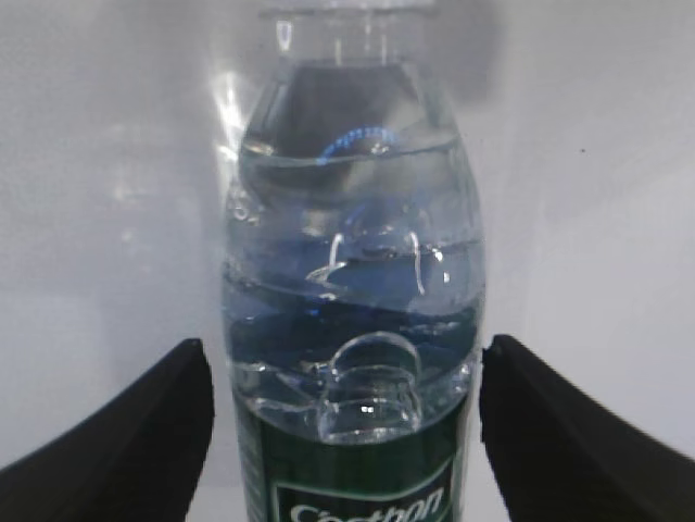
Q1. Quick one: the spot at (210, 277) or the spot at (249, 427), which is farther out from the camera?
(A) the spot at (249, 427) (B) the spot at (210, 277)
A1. B

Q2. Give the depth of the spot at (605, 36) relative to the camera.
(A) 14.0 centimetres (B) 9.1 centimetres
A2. A

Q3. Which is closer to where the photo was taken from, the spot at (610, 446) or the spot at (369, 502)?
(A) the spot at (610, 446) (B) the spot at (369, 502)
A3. A

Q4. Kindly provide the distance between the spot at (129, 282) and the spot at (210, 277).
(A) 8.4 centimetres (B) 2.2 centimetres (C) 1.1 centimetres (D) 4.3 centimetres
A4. B

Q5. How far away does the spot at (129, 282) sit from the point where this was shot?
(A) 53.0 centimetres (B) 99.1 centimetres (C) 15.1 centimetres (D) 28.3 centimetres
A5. C

